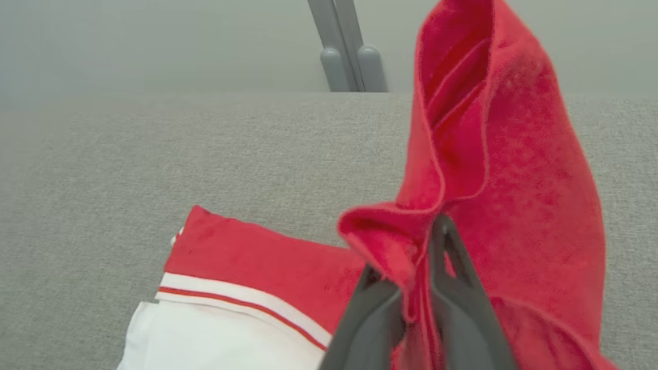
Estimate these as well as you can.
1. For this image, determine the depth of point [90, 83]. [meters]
0.979m
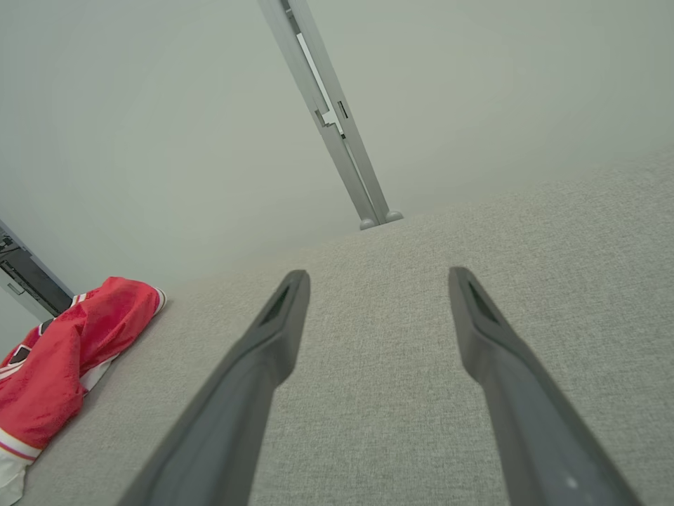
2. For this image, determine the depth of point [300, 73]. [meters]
0.689m
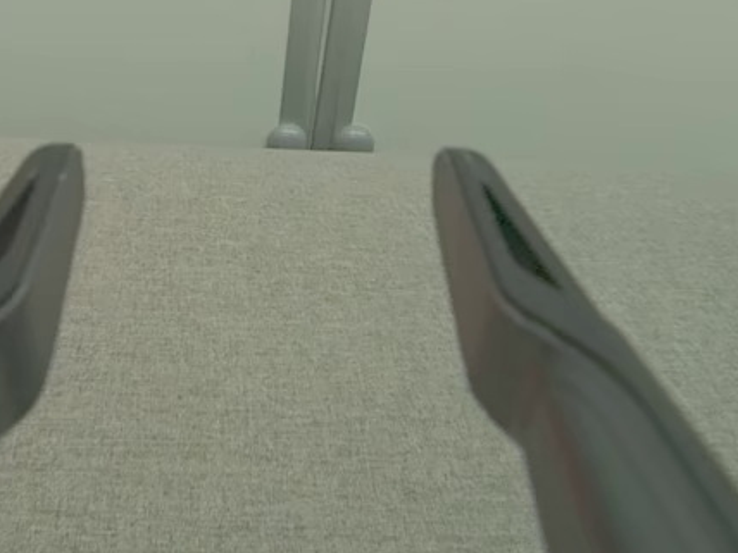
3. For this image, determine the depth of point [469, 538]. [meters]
0.283m
